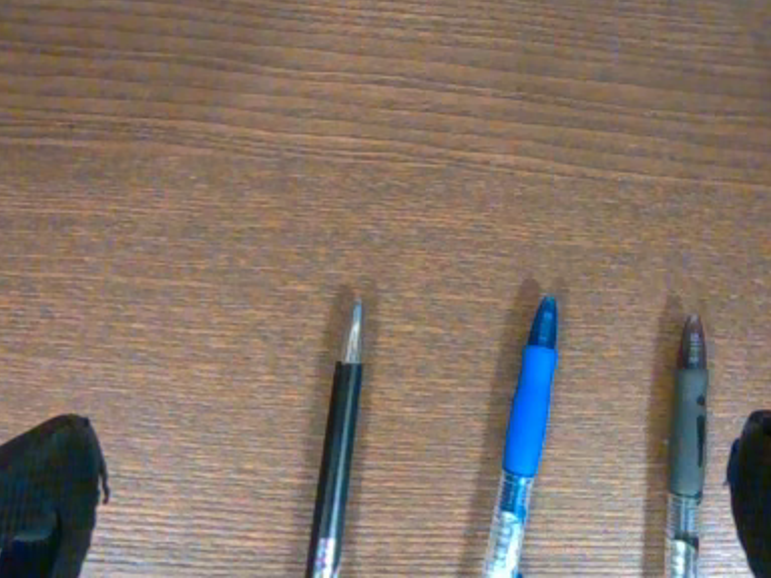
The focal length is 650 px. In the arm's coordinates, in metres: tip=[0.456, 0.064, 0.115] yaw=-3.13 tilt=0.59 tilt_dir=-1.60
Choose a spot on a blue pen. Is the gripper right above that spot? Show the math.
Blue pen: pixel (531, 406)
Going straight down, the gripper lands at: (412, 369)
Error right in the picture ≈ 0.038 m
Error up in the picture ≈ -0.010 m
Picture right, in the arm's axes = (cos(yaw), sin(yaw)) = (cos(-3.13), sin(-3.13)) = (-1.000, -0.012)
Picture up, in the arm's axes = (-sin(yaw), cos(yaw)) = (0.012, -1.000)
Move = error right × picture right + error up × picture up = 0.038 × (-1.000, -0.012) + (-0.010) × (0.012, -1.000) = (-0.038, 0.010) m
Goal = tip + move = (0.456, 0.064) + (-0.038, 0.010) = (0.418, 0.074) m
Length of the move = √((-0.038)² + 0.010²) = 0.039 m
Lined up (within 0.02 m)? 0.039 ≥ 0.02, so no
